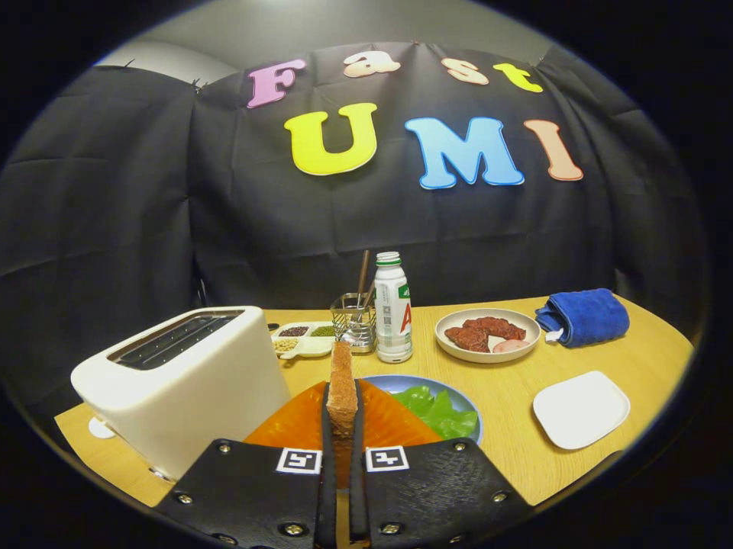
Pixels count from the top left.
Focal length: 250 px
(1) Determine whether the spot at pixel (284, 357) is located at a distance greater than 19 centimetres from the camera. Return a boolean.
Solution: true
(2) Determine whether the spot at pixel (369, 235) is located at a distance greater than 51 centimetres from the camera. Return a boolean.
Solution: true
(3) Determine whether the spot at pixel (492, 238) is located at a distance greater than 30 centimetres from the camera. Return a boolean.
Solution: true
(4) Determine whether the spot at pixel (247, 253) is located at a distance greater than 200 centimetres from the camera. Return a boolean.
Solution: false
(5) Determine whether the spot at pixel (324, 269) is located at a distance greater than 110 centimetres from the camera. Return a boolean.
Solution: false
